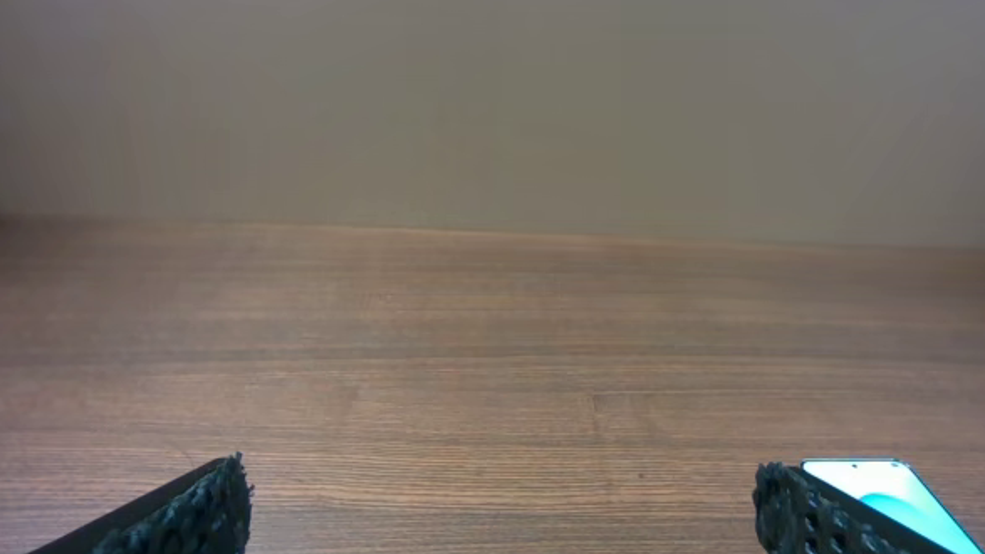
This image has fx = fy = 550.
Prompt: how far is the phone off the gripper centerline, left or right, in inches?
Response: right: 8.5

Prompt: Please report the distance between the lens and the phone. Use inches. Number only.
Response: 12.5

